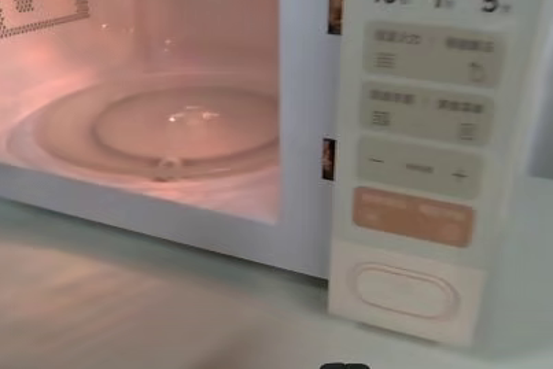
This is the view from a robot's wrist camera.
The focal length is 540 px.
Query: What would a ruler say the button at (404, 291) is, lengthwise?
A: 6 mm B: 27 mm C: 13 mm D: 55 mm
Result: D: 55 mm
